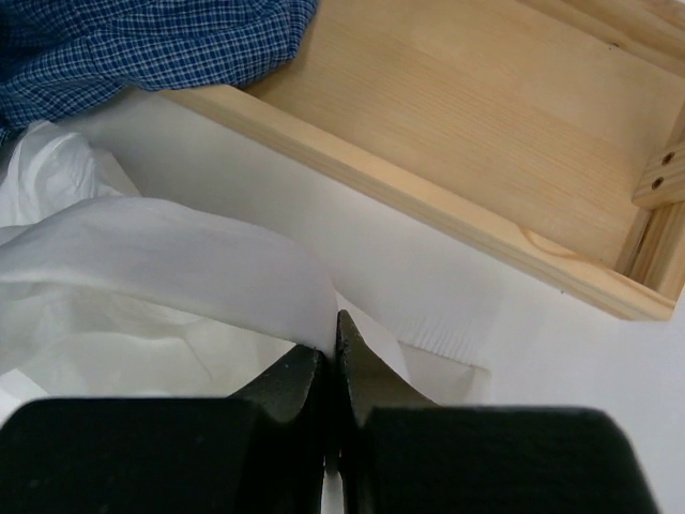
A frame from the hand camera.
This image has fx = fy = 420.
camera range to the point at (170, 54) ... 0.288 m
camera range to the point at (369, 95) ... 0.359 m
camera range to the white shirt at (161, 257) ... 0.108 m
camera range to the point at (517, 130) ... 0.359 m
